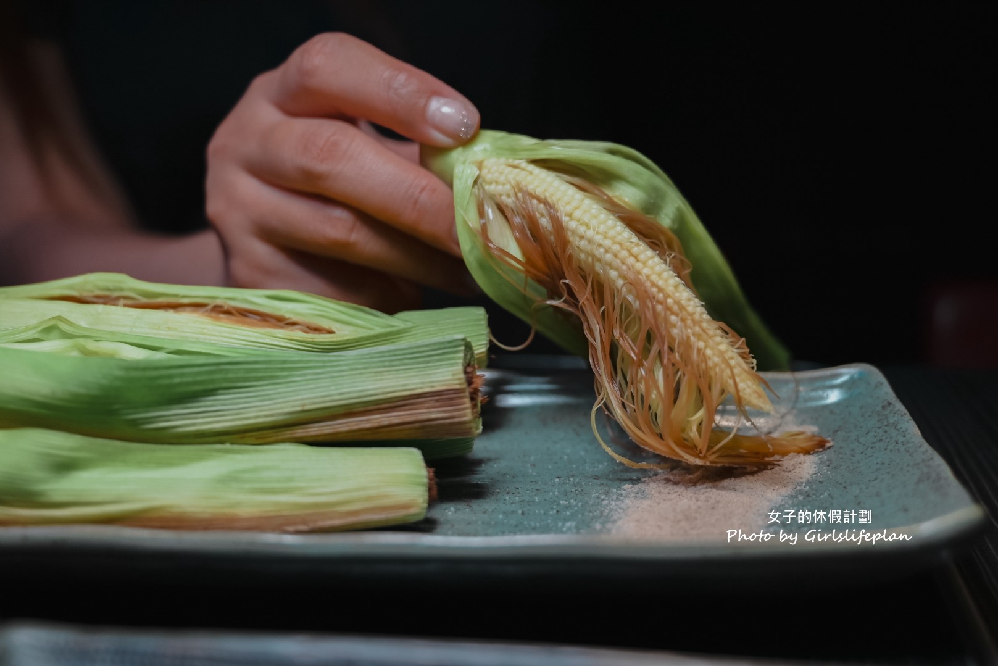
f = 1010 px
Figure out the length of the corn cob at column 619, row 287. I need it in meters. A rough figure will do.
0.12 meters.
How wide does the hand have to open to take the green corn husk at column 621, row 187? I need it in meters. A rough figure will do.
0.06 meters.
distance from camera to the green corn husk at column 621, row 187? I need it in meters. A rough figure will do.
0.29 meters.
